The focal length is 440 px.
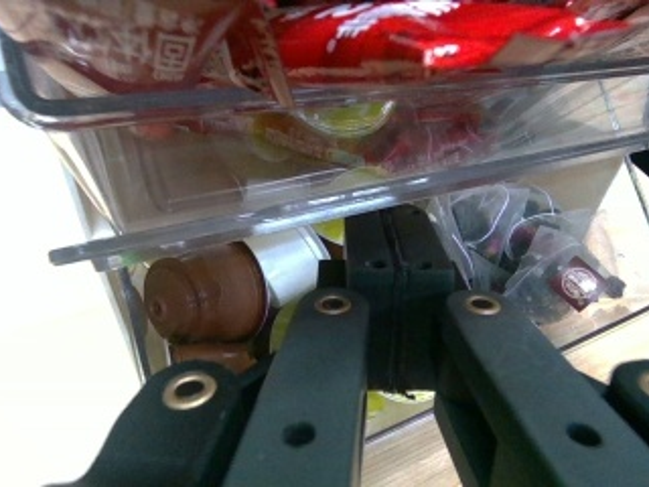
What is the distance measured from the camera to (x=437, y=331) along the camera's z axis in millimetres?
84

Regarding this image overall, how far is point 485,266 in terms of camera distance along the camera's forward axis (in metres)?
0.232

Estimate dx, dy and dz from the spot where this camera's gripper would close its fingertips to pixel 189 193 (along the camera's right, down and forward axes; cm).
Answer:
(-5.7, -1.2, 4.6)

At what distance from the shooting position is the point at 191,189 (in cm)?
15.3

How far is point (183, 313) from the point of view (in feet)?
0.558

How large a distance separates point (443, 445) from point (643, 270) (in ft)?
0.483

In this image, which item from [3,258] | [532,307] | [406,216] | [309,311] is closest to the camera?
[309,311]

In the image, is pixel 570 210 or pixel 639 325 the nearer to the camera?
pixel 570 210

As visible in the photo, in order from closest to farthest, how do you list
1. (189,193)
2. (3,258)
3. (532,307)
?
(189,193), (532,307), (3,258)

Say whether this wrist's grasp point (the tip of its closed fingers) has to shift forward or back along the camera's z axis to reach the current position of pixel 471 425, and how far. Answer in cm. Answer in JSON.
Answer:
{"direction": "back", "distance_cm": 3.6}

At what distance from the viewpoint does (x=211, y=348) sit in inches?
6.53

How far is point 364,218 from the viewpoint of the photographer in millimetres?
115

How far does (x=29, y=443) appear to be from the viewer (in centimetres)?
21.2

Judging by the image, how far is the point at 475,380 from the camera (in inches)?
2.51

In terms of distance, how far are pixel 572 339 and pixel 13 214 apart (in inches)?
13.01

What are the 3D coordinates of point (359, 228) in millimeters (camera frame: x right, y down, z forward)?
(9, -4, 107)

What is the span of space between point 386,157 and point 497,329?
0.090m

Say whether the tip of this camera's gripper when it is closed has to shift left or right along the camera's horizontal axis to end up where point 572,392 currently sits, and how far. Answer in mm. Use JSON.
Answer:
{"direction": "right", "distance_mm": 21}

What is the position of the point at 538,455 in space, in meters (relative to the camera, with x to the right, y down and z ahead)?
(0.024, 0.023, 0.047)

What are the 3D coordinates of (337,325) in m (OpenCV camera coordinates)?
(0.002, 0.014, 0.073)

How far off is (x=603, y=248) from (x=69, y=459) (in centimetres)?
29.3

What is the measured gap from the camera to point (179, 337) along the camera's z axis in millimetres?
169

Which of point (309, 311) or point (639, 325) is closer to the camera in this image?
point (309, 311)

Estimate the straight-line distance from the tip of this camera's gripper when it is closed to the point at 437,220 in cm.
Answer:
12.5

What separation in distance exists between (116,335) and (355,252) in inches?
7.89

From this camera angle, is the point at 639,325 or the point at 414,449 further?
the point at 639,325
